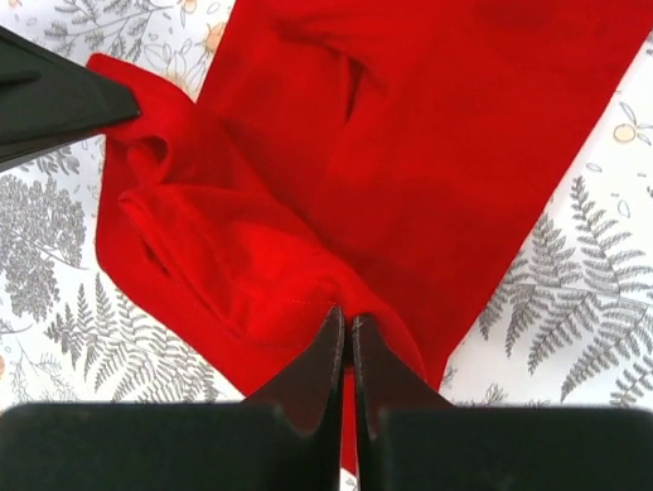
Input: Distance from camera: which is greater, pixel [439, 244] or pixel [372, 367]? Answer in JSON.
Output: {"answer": "pixel [439, 244]"}
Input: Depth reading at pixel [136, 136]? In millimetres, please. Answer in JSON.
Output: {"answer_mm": 205}
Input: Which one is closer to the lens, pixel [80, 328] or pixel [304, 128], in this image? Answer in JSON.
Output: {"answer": "pixel [304, 128]"}
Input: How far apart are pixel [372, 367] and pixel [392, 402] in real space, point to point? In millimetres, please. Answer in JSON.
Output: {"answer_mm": 17}
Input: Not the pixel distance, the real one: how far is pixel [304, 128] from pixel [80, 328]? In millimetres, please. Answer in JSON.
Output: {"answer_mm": 221}
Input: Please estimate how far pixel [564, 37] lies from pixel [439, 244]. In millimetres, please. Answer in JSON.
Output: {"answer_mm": 108}
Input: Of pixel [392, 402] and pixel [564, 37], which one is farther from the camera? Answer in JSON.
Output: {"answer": "pixel [564, 37]"}
